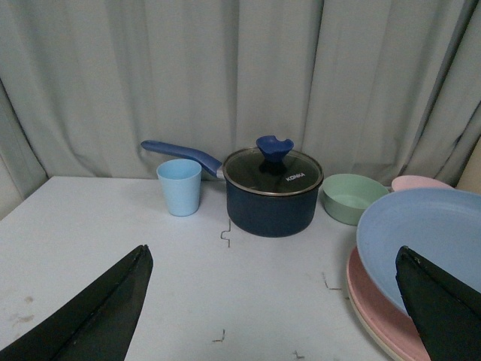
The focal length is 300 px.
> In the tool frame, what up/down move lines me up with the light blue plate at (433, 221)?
Down by 19.9 centimetres
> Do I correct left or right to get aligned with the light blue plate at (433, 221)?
Right
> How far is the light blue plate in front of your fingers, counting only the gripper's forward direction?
Approximately 27.8 centimetres
